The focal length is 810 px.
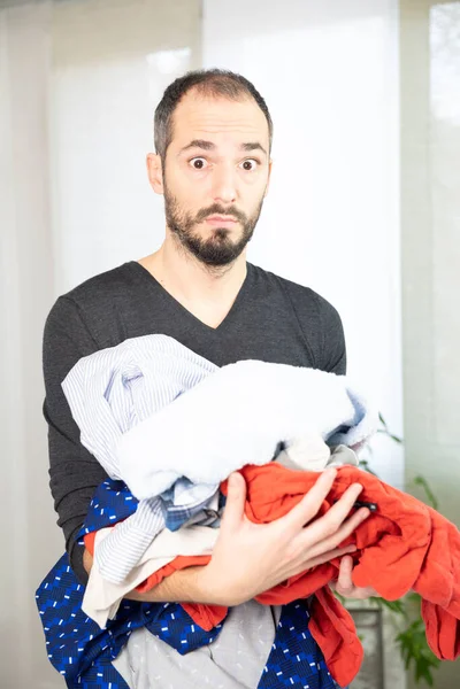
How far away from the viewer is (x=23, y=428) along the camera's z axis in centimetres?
265

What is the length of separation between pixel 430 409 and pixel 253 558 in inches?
60.1

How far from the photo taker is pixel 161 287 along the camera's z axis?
138 centimetres

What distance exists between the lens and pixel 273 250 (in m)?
2.45

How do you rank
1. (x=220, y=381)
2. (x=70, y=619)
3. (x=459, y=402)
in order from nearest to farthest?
(x=220, y=381) → (x=70, y=619) → (x=459, y=402)

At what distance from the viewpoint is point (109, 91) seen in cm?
251

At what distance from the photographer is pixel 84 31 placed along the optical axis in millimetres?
2545

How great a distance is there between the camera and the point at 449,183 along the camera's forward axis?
91.4 inches

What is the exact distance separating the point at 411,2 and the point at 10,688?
2.53 m

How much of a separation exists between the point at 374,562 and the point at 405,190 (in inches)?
62.5

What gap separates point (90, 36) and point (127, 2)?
0.51 feet

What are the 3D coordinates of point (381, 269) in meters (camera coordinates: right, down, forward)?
(0.45, -0.22, 2.38)

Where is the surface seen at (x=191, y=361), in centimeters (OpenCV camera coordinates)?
(-5, 2, 109)

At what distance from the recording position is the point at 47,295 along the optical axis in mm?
2607

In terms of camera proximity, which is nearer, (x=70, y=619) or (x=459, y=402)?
(x=70, y=619)

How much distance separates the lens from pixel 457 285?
92.2 inches

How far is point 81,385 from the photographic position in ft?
3.47

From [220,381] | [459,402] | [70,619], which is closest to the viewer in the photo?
[220,381]

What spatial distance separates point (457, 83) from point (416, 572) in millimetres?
1763

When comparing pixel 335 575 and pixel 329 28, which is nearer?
pixel 335 575

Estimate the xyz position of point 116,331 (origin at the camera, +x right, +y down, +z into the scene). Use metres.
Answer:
(-0.19, -0.02, 1.32)

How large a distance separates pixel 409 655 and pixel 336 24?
185 centimetres
